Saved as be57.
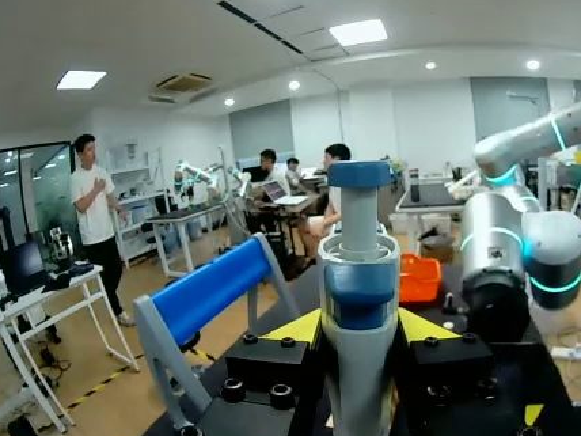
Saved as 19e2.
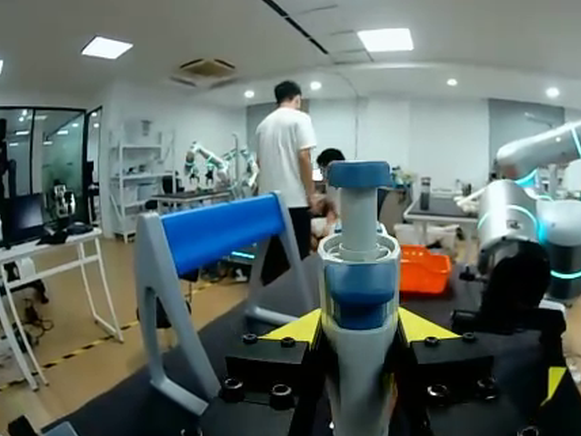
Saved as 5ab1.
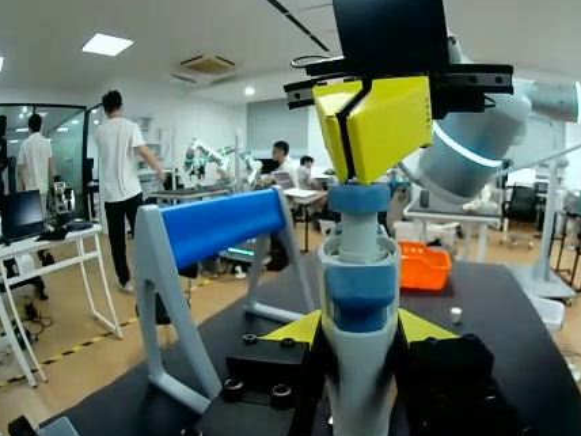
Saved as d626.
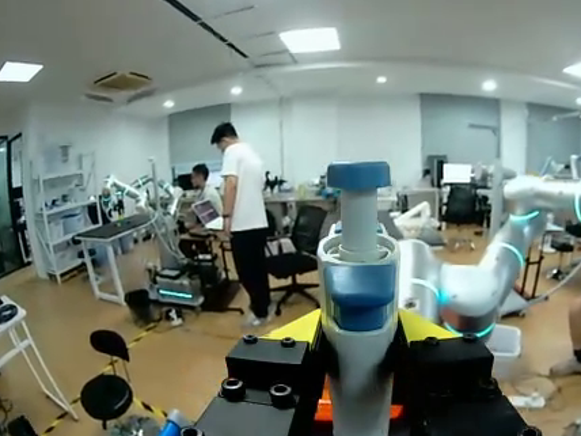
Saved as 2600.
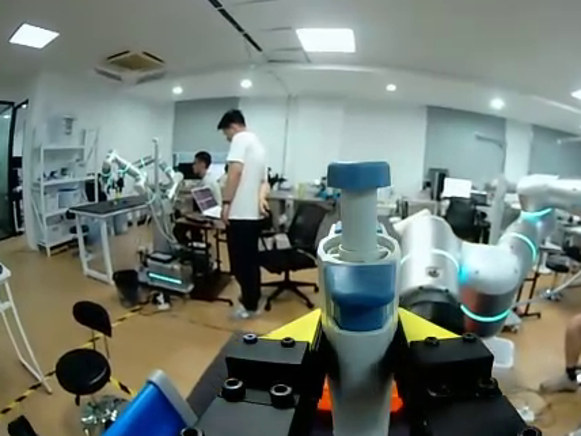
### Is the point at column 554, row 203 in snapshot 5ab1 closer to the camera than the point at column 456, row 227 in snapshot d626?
Yes

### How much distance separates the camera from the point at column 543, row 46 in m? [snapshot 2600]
1.55 m

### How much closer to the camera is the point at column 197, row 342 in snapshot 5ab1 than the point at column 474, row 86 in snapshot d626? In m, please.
3.39 m

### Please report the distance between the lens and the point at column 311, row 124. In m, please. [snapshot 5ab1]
5.67 m

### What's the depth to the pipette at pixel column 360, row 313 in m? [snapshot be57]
0.08 m

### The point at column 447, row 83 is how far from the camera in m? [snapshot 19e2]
3.86 m

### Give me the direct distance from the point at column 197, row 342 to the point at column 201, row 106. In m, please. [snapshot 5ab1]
5.98 m

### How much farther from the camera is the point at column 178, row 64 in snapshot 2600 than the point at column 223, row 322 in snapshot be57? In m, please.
1.31 m

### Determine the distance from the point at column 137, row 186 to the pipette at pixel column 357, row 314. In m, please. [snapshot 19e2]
4.90 m

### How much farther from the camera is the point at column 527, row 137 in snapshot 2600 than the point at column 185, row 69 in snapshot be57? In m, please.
0.88 m

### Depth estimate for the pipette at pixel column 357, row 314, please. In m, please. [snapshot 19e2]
0.08 m

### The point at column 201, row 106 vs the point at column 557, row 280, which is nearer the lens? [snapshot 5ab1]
The point at column 557, row 280

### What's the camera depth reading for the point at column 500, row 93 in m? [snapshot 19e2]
3.72 m

